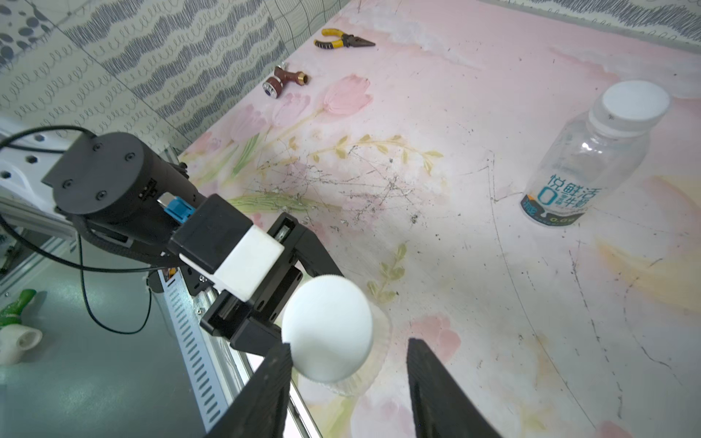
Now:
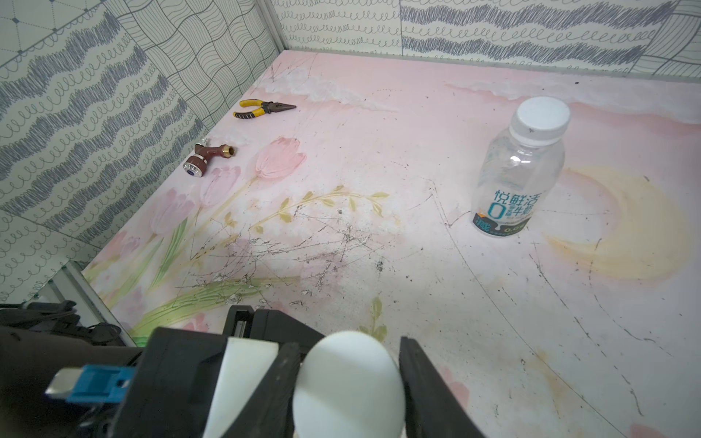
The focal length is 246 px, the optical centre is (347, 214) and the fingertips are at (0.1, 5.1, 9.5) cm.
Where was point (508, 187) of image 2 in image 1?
[567, 173]
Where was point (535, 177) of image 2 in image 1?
[607, 172]
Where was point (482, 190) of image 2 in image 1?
[541, 173]
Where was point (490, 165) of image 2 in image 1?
[557, 149]
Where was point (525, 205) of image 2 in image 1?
[580, 197]
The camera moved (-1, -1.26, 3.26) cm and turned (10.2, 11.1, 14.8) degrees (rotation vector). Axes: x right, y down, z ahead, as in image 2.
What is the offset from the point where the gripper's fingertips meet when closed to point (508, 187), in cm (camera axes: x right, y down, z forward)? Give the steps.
Same point in image 1: (567, 173)
Lens distortion: small
Corrected for the turn = (567, 173) rotated by (-10.2, -11.1, -14.8) degrees = (480, 178)
Disparity in x = 480 − 508 = -28 px
Pixels from centre = 480 − 347 = 133 px
Depth = (focal length × move right − pixels from centre × move ahead) / disparity = (246 × (-1) − 133 × 3.26) / (-28) = (-246 − 433.58) / (-28) = -679.58 / (-28) = 24.3 cm
Right of the camera ≈ 16.0 cm
Down from the camera ≈ -2.5 cm
From the fingertips = (right, down, depth) − fingertips = (16.0, -2.5, 24.3) − (0.1, 5.1, 9.5) = (15.9, -7.6, 14.8) cm
Is that point where the fingertips would close? no
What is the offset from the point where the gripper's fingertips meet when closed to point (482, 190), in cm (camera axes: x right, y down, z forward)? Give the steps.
Same point in image 1: (541, 173)
Lens distortion: small
Corrected for the turn = (541, 173) rotated by (-10.2, -11.1, -14.8) degrees = (461, 183)
Disparity in x = 461 − 482 = -21 px
Pixels from centre = 461 − 347 = 114 px
Depth = (focal length × move right − pixels from centre × move ahead) / disparity = (246 × (-1) − 114 × 3.26) / (-21) = (-246 − 371.64) / (-21) = -617.64 / (-21) = 29.4 cm
Right of the camera ≈ 16.2 cm
Down from the camera ≈ -2.6 cm
From the fingertips = (right, down, depth) − fingertips = (16.2, -2.6, 29.4) − (0.1, 5.1, 9.5) = (16.1, -7.7, 19.9) cm
Is that point where the fingertips would close? no
